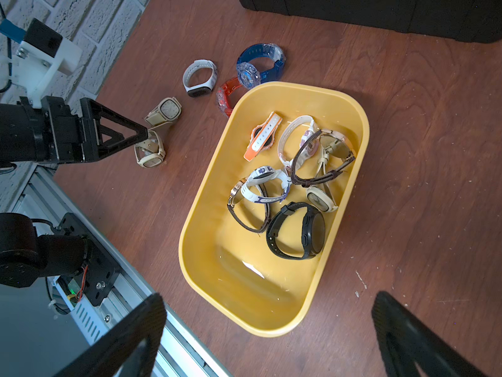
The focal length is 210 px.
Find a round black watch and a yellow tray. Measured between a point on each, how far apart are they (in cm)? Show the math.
Round black watch: at (314, 228), depth ≈ 23.3 cm
Yellow tray: at (258, 287), depth ≈ 26.8 cm
Offset across the image ≈ 10.0 cm
Depth offset = 26.8 - 23.3 = 3.5 cm
Total distance = sqrt(offset across the image^2 + depth offset^2) = sqrt(10.0^2 + 3.5^2) = 10.6 cm
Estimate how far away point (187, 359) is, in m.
0.29
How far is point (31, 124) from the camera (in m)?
0.23
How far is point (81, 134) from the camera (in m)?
0.26
